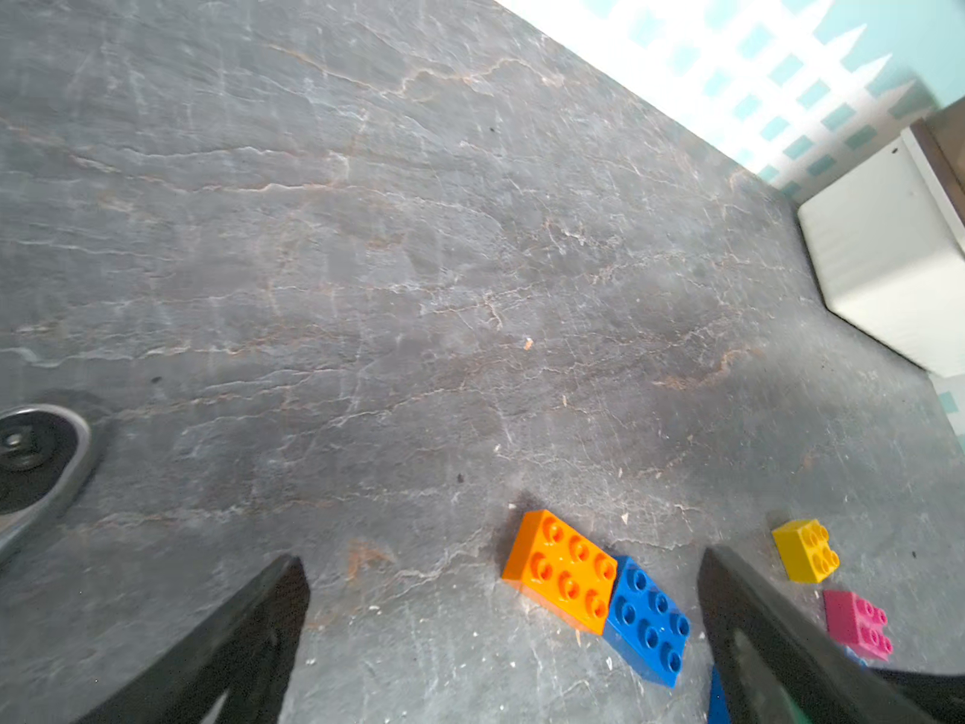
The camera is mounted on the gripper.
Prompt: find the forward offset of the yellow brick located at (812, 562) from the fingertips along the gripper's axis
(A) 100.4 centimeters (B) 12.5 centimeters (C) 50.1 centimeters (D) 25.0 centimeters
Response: B

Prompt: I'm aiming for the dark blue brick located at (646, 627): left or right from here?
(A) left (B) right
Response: B

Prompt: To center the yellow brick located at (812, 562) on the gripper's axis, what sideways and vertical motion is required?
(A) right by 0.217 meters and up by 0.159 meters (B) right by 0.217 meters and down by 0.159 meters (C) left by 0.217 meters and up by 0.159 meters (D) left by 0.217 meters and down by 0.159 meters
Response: B

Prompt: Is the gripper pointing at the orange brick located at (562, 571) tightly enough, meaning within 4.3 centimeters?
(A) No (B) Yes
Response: A

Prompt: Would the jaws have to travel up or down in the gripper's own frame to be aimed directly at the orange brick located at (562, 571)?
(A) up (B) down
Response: B

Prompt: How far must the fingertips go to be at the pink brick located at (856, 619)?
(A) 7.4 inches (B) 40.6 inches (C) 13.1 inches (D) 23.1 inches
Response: C

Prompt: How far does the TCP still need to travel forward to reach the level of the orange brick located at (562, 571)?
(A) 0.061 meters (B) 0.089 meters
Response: A

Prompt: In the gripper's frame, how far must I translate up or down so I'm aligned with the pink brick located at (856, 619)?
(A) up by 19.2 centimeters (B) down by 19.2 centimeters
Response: B

